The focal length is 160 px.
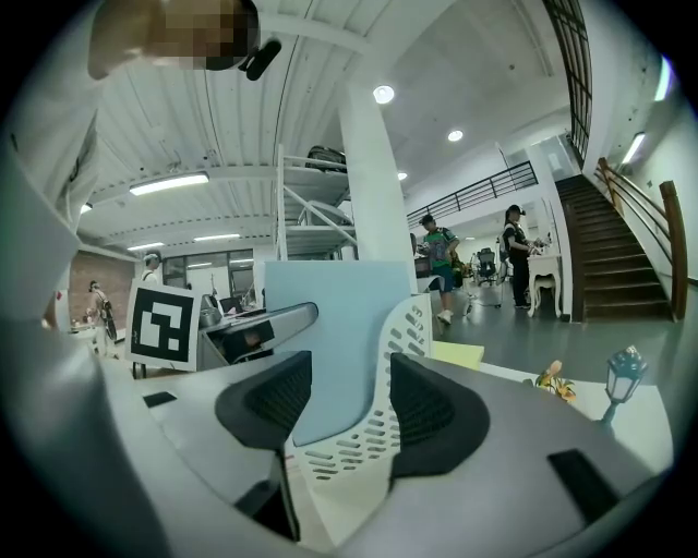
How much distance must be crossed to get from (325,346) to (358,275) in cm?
10.7

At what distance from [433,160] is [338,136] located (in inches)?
245.97

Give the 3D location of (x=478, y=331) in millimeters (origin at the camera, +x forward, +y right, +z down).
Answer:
(1630, 1520, 723)

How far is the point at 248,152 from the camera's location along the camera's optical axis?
1675mm

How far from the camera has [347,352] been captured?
0.697 ft

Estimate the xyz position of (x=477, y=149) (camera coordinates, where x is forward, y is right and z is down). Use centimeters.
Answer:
(434.8, 463.8, -451.9)

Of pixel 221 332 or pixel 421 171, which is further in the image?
pixel 421 171

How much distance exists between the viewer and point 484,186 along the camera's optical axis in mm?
4445

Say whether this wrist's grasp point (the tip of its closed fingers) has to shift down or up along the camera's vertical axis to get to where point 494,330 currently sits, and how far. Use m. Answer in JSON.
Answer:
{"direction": "down", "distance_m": 0.647}

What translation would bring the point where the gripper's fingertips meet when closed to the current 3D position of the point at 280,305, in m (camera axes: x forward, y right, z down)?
(0.077, -0.076, -0.013)

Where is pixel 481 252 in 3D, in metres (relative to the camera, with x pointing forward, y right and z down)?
(4.228, 3.939, -0.594)

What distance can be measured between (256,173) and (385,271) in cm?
269.2

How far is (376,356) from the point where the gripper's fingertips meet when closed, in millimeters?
150

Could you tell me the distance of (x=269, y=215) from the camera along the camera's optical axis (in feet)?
12.492

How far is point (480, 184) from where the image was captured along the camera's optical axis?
15.107ft

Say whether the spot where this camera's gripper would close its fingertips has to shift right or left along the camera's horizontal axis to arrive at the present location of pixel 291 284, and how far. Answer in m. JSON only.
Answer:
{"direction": "left", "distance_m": 0.066}

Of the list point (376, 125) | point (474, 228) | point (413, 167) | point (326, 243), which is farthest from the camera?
point (413, 167)

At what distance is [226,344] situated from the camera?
0.388ft

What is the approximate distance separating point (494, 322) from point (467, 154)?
6496mm

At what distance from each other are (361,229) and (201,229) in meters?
4.752

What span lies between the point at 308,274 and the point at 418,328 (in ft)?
0.642

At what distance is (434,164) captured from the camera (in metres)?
5.748

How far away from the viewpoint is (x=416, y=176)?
256.14 inches

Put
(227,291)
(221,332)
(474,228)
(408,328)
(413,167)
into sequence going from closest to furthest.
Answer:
(221,332)
(408,328)
(227,291)
(474,228)
(413,167)

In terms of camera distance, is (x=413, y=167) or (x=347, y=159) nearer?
(x=347, y=159)

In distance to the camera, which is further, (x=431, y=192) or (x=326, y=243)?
(x=431, y=192)

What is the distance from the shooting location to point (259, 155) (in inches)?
70.85
